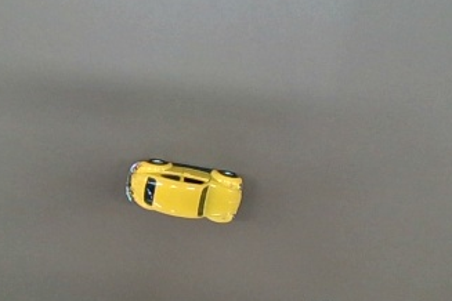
Operator: I'd like to know the width of the yellow beetle car at x=184, y=189.
Robot: Approximately 4.7cm.
Operator: Longest side of the yellow beetle car at x=184, y=189 — how long?
Robot: 10.8cm, roughly.
Operator: Estimate the distance from the camera to the yellow beetle car at x=184, y=189.
Robot: It's about 48.7cm away.
